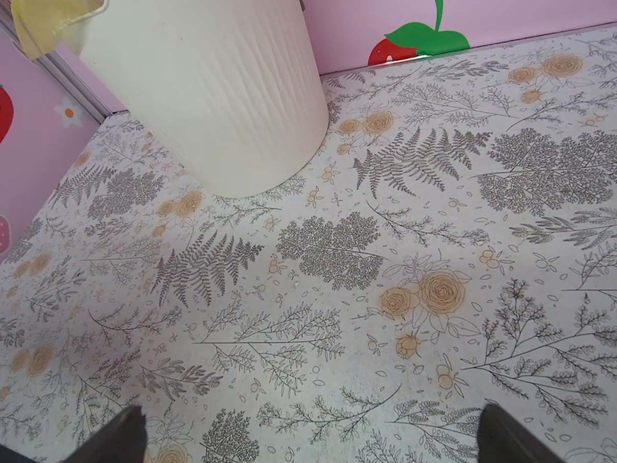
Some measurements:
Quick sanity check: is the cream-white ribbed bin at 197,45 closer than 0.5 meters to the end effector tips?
yep

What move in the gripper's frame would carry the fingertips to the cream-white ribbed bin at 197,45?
left: 0.097 meters; up: 0.088 meters; forward: 0.278 meters

